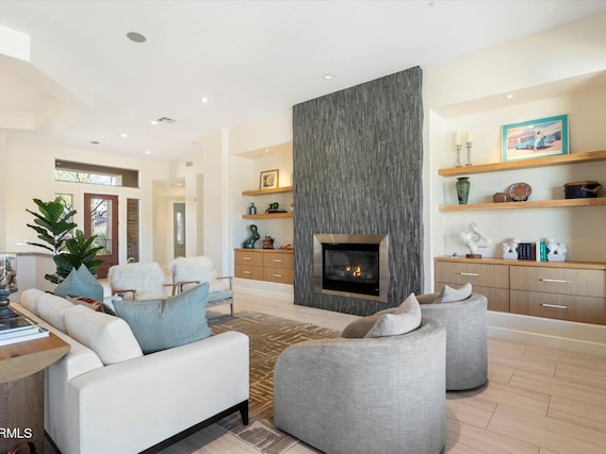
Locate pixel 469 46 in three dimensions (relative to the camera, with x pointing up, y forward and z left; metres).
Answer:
(2.03, 3.85, -1.86)

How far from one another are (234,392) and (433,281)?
10.1 ft

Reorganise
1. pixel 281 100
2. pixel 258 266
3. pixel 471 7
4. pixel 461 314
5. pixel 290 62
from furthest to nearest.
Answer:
pixel 258 266
pixel 281 100
pixel 290 62
pixel 471 7
pixel 461 314

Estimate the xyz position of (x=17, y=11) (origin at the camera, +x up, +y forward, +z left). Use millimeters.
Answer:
(1990, 3071, 2630)

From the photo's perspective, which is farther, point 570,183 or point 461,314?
point 570,183

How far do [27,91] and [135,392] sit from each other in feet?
18.5

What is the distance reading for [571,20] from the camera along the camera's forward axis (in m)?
3.43

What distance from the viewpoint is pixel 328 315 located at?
5.00 metres

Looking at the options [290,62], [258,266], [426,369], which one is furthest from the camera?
[258,266]

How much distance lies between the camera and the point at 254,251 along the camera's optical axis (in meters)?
6.55

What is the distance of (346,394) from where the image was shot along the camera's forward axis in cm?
176

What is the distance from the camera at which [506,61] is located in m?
3.82

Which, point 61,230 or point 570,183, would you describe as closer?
point 570,183

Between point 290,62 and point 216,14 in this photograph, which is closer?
point 216,14

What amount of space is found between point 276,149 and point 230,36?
2889mm

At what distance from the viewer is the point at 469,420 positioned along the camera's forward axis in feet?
7.49

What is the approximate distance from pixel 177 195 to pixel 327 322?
7.64m

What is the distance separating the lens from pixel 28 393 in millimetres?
1729

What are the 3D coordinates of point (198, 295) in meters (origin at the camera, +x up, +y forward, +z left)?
(-0.42, 2.07, 0.64)

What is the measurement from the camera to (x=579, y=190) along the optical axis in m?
3.62

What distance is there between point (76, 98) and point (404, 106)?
4.36 m

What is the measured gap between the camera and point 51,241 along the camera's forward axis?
4.47m

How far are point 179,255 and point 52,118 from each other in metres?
5.73
